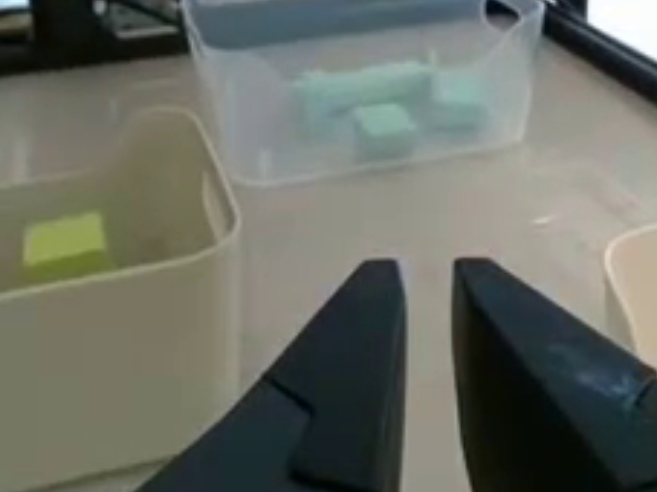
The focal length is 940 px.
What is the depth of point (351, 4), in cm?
67.5
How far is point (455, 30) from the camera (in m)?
0.701
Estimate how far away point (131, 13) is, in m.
0.746
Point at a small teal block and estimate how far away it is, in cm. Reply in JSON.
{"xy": [383, 123], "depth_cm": 52.9}
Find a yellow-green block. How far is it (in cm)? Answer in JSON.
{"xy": [62, 244], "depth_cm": 34.1}
